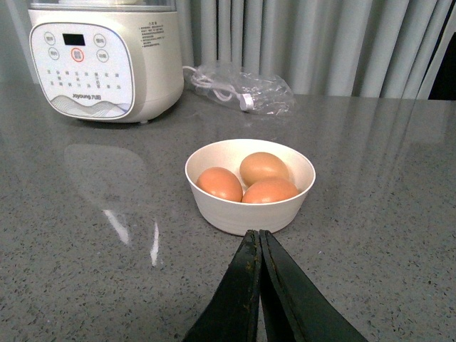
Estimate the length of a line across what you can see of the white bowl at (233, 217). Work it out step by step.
Physical size ≈ 10.6 cm
Edge pixels: (193, 191), (314, 180)
Apparent size = √((314 - 193)² + (191 - 180)²) = 121 px
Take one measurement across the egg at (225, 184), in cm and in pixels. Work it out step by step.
Physical size ≈ 4.2 cm
Edge pixels: (201, 174), (242, 192)
Apparent size = √((242 - 201)² + (192 - 174)²) = 45 px
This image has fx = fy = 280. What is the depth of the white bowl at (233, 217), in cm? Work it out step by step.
Depth = focal length · physical size / apparent size = 280 · 10.6 / 121 = 24.5 cm
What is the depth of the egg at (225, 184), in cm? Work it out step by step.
Depth = focal length · physical size / apparent size = 280 · 4.2 / 45 = 26.1 cm
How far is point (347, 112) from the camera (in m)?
0.549
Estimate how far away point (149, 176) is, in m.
0.334
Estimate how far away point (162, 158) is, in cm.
37.3
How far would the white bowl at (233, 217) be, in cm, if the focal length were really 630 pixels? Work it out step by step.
Depth = focal length · physical size / apparent size = 630 · 10.6 / 121 = 55.2 cm
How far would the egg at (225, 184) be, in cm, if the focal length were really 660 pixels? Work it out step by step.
Depth = focal length · physical size / apparent size = 660 · 4.2 / 45 = 61.6 cm
